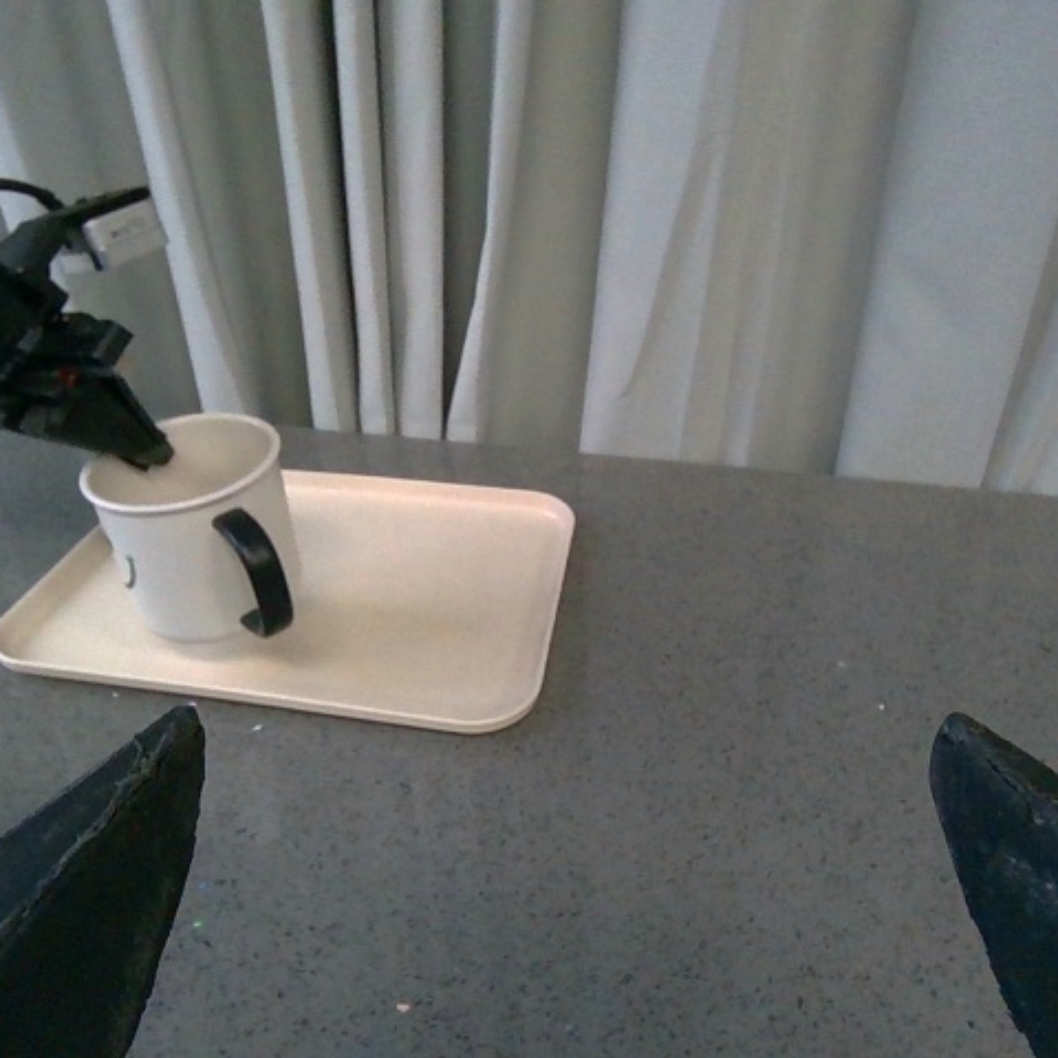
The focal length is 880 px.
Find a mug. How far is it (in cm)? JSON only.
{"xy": [199, 530], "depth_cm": 41.2}
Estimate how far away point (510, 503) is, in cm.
60.1
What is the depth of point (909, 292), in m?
0.553
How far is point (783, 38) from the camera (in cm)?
49.3
